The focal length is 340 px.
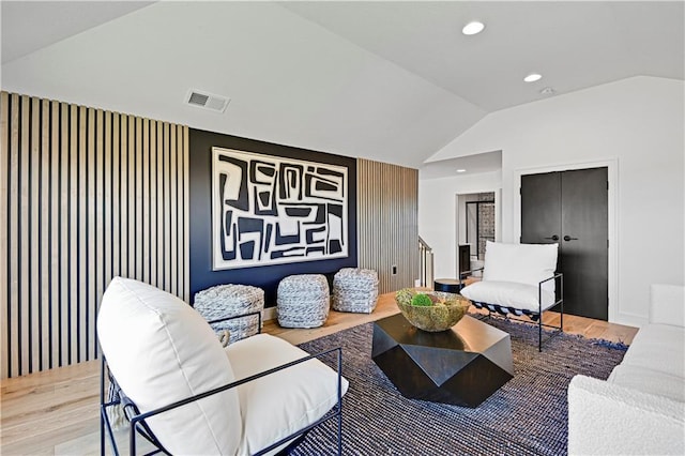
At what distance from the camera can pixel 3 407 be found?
2.23 metres

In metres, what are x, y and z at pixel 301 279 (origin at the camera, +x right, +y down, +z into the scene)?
(-0.47, 0.60, 3.92)

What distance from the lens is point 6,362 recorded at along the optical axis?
8.63ft

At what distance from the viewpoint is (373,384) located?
2.47 metres

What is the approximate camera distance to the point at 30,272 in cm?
271

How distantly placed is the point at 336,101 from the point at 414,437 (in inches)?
131

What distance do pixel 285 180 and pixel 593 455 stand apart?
385 cm

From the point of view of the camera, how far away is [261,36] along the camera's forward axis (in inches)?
109

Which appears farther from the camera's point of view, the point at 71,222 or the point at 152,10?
the point at 71,222

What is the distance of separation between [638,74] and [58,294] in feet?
20.1

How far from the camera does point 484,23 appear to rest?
2713mm

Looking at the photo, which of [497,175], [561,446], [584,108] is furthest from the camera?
[497,175]

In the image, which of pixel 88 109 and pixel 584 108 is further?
pixel 584 108

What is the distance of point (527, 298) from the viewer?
324cm

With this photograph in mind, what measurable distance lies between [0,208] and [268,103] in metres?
2.37

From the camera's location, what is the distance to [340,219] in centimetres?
502

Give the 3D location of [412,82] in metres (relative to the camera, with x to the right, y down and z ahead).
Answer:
(0.81, -1.68, 3.94)

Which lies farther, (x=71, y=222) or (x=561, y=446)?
(x=71, y=222)

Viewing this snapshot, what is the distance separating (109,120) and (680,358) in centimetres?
441

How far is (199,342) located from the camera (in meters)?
1.18

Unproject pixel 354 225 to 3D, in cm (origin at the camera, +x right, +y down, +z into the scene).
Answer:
(19, -4, 523)

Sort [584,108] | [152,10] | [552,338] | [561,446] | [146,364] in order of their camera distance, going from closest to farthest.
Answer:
[146,364], [561,446], [152,10], [552,338], [584,108]

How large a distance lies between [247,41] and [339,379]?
2.65 m
